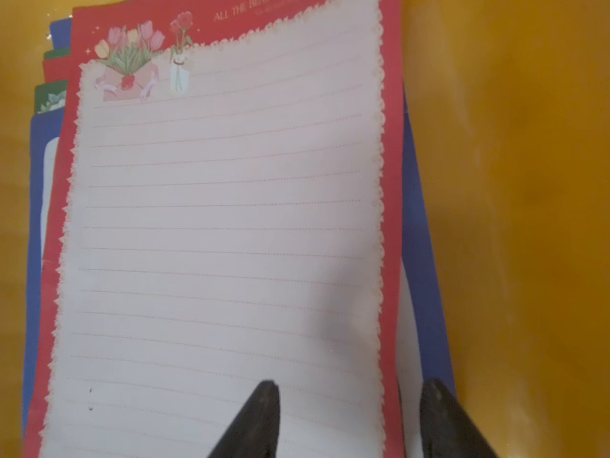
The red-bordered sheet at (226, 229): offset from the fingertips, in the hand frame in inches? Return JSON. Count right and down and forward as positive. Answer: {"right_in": -1.8, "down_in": -1.0, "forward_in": 1.9}
